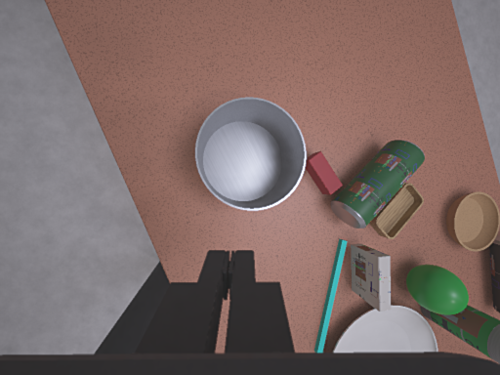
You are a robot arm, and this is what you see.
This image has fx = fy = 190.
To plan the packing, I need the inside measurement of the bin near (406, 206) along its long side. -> 3.3 inches
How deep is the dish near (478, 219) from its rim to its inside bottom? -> 0.6 inches
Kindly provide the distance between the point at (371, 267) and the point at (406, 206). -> 5.2 inches
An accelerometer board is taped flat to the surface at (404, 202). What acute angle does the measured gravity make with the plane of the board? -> 89°
